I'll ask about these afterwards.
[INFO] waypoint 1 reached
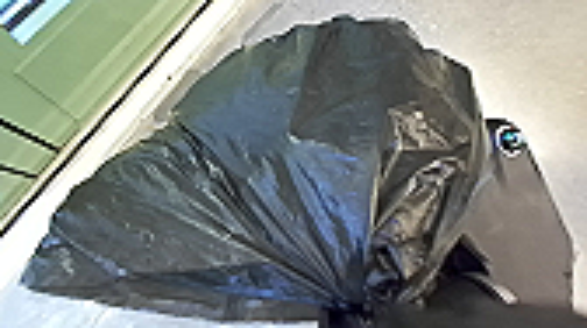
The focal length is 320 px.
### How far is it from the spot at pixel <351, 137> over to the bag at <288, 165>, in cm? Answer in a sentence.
The real-world distance between the spot at pixel <351, 137> and the bag at <288, 165> is approximately 3.0 centimetres.

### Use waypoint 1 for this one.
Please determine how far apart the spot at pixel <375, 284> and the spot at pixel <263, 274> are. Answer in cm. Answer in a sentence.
Measured in 3D, the distance from the spot at pixel <375, 284> to the spot at pixel <263, 274> is 4.6 centimetres.

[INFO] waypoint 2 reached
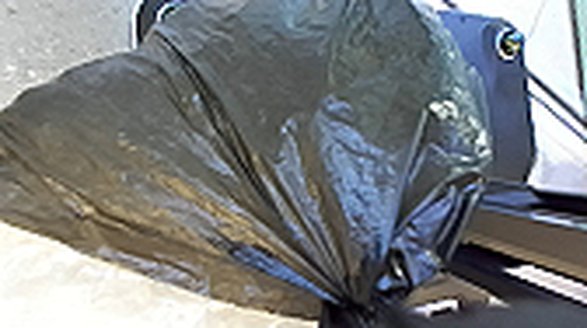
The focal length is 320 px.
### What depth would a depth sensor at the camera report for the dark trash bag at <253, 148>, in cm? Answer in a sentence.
Along the camera's viewing axis, the dark trash bag at <253, 148> is 13.9 centimetres out.

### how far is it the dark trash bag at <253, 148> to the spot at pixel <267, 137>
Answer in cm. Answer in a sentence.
Going straight from the dark trash bag at <253, 148> to the spot at pixel <267, 137> covers 0.8 centimetres.

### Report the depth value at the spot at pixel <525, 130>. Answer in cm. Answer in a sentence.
In this image, the depth of the spot at pixel <525, 130> is roughly 56.1 centimetres.

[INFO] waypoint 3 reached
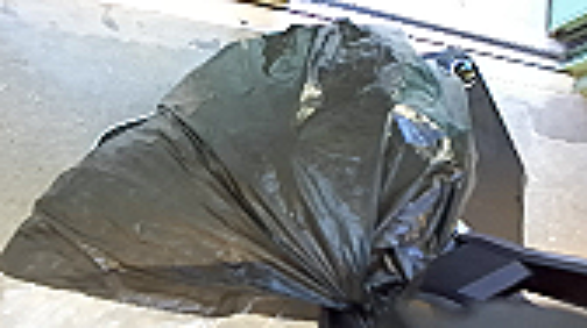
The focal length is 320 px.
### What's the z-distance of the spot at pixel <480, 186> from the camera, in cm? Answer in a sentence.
Looking through the camera, the spot at pixel <480, 186> is about 54.9 centimetres away.

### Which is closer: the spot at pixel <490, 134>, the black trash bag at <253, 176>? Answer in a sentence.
Of the spot at pixel <490, 134> and the black trash bag at <253, 176>, the camera is closer to the black trash bag at <253, 176>.

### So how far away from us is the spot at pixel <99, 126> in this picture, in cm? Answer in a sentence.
From the lens, the spot at pixel <99, 126> is about 66.4 centimetres away.

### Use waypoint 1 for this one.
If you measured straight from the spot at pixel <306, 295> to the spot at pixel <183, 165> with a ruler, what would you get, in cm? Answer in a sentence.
Measured point to point, the spot at pixel <306, 295> and the spot at pixel <183, 165> are 8.7 centimetres apart.

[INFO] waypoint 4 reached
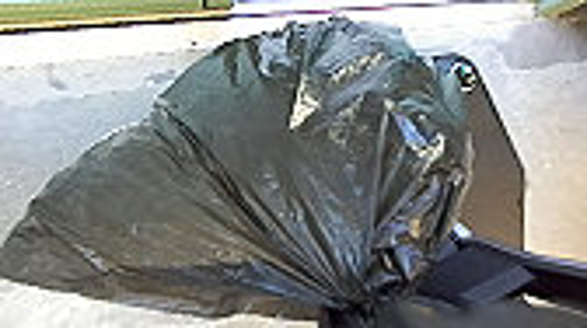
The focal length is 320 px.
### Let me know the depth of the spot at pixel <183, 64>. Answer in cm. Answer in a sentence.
Measured from the camera, the spot at pixel <183, 64> is 78.0 centimetres away.

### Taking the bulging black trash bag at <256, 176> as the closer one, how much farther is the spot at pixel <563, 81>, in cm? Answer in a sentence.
The depth of the spot at pixel <563, 81> minus the depth of the bulging black trash bag at <256, 176> comes out to 83.5 centimetres.

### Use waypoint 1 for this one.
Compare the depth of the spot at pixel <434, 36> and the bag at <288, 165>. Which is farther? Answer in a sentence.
As for the spot at pixel <434, 36> and the bag at <288, 165>, the farther away is the spot at pixel <434, 36>.

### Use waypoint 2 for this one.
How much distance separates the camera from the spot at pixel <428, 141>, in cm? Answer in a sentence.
The distance from the camera to the spot at pixel <428, 141> is 14.1 centimetres.

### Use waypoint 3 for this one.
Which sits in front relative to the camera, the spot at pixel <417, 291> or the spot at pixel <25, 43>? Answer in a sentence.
Comparing the spot at pixel <417, 291> with the spot at pixel <25, 43>, the nearer to the camera is the spot at pixel <417, 291>.

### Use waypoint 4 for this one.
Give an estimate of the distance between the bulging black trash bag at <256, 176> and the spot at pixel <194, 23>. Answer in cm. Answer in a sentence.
Measured point to point, the bulging black trash bag at <256, 176> and the spot at pixel <194, 23> are 77.9 centimetres apart.

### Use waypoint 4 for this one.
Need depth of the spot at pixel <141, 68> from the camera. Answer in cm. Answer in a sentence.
The camera's distance to the spot at pixel <141, 68> comes out to 72.1 centimetres.

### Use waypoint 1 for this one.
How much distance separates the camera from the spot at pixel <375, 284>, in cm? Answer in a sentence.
The spot at pixel <375, 284> appears at a camera distance of 12.2 centimetres.

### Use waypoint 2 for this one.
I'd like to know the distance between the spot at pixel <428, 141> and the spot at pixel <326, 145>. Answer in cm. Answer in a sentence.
In the real scene, the spot at pixel <428, 141> and the spot at pixel <326, 145> are separated by 4.6 centimetres, point to point.

